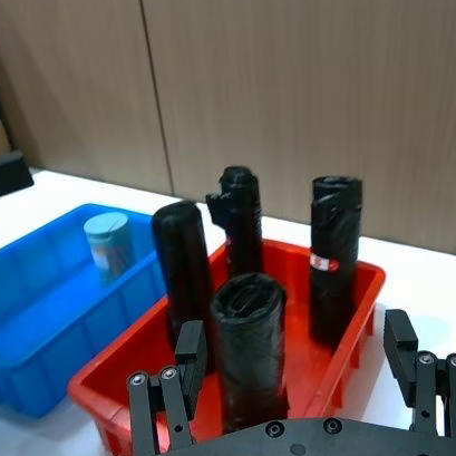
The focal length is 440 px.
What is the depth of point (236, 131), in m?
0.646
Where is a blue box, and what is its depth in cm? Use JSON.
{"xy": [20, 319], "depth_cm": 48.3}
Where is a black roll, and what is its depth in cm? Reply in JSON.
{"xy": [248, 307], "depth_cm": 25.4}
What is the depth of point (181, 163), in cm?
72.0
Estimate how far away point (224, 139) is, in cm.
66.3
